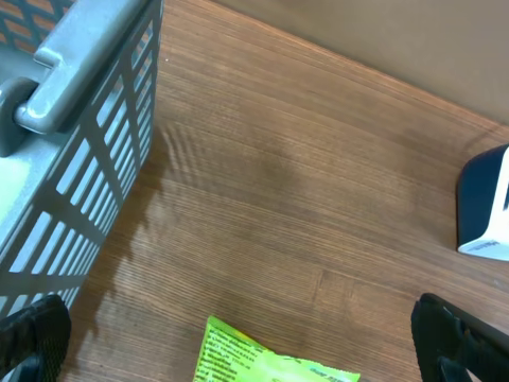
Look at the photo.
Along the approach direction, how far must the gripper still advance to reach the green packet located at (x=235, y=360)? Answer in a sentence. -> Along the tool axis, the green packet located at (x=235, y=360) sits beyond the tool tip by 0.141 m.
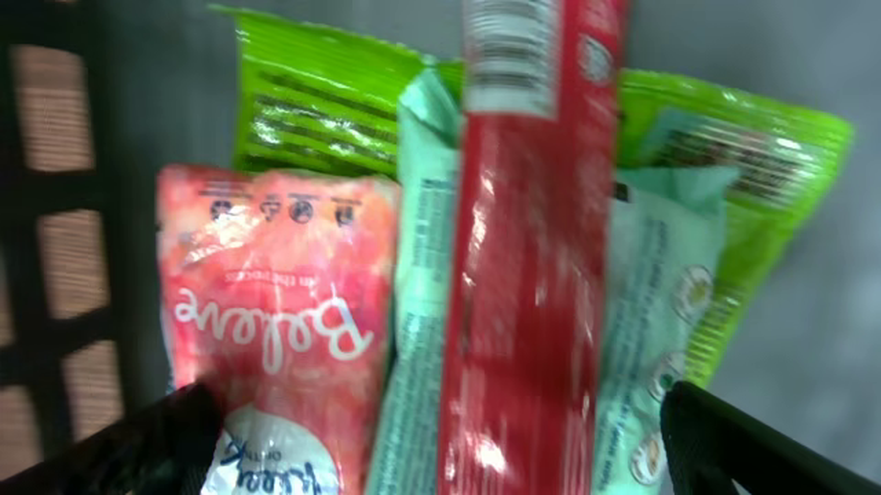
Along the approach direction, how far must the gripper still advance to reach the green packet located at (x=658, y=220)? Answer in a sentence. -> Along the tool axis, the green packet located at (x=658, y=220) sits beyond the tool tip by 0.017 m.
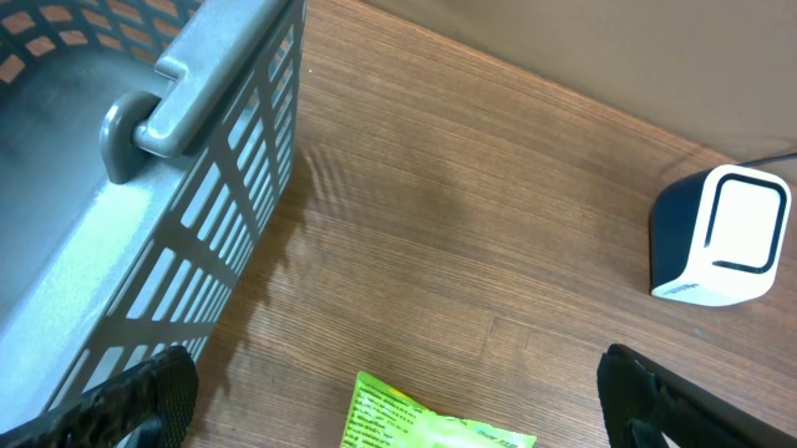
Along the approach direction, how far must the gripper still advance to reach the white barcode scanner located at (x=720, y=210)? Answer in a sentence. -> Along the tool axis, the white barcode scanner located at (x=720, y=210) sits beyond the tool tip by 0.257 m.
